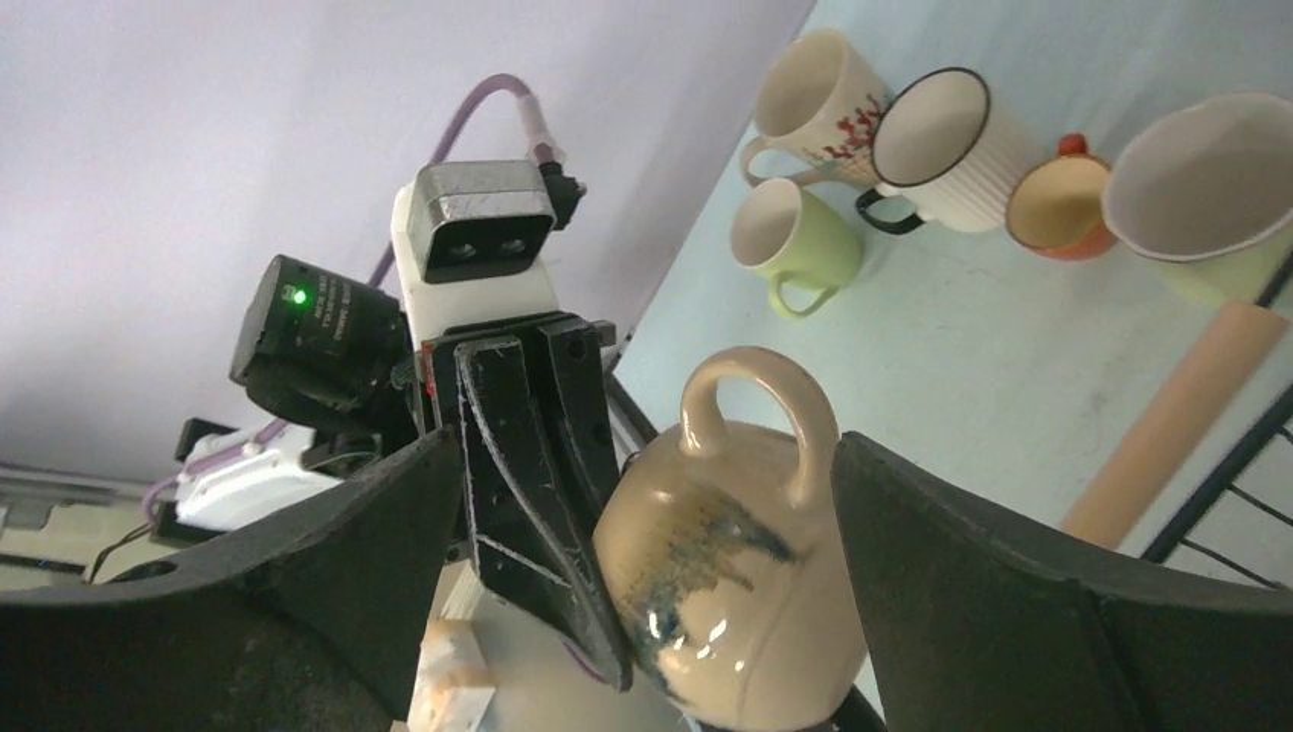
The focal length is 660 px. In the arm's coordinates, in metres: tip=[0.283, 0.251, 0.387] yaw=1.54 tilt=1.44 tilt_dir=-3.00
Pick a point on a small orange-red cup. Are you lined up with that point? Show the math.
Small orange-red cup: at (1057, 227)
Spot straight below the gripper: (1168, 586)
Gap right in the picture ~ 0.016 m (measured parallel to the ground, though from here the point appears left of the landing spot)
Gap up in the picture ~ 0.219 m
Picture right, in the arm's axes = (cos(yaw), sin(yaw)) = (cos(1.54), sin(1.54)) = (0.031, 1.000)
Picture up, in the arm's axes = (-sin(yaw), cos(yaw)) = (-1.000, 0.031)
Move = gap right * picture right + gap up * picture up = 0.016 * (0.031, 1.000) + 0.219 * (-1.000, 0.031) = (-0.219, 0.023) m
Target = tip + move = (0.283, 0.251) + (-0.219, 0.023) = (0.064, 0.274) m
Length of the move = sqrt((-0.219)**2 + 0.023**2) = 0.220 m
Lined up (within 0.02 m)? 0.220 >= 0.02, so no
